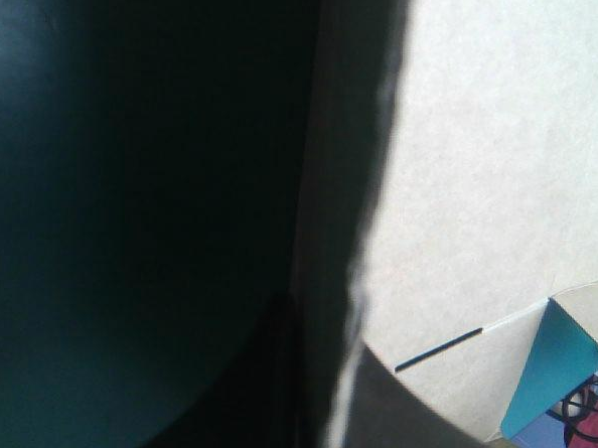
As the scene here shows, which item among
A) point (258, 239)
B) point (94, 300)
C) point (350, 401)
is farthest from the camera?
point (258, 239)

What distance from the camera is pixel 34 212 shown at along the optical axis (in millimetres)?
103

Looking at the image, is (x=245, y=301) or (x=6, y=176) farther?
(x=245, y=301)

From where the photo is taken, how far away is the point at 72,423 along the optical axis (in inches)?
5.10

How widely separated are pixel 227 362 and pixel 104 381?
36mm

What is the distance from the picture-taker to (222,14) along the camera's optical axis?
0.356 ft

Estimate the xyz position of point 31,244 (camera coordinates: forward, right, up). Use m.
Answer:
(0.105, -0.056, -0.004)

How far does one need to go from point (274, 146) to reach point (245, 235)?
0.03 meters

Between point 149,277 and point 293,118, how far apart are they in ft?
0.18

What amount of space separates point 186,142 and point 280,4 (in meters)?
0.04

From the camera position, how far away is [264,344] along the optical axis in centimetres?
9.2

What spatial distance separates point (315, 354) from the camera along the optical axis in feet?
0.31

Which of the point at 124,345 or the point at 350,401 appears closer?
the point at 350,401

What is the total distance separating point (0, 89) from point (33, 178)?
1.8 cm

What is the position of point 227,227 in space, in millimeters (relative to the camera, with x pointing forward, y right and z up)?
(133, -19, -1)

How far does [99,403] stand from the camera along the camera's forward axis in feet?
0.43

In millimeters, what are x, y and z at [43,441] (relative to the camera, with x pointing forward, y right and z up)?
(127, -63, -53)

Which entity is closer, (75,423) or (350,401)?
(350,401)

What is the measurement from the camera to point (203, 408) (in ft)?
0.24

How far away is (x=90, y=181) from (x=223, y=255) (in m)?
0.04

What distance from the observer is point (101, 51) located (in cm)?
9.7

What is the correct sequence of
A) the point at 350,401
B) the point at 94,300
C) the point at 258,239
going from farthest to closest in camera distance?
the point at 258,239
the point at 94,300
the point at 350,401

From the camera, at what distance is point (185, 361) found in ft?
0.47
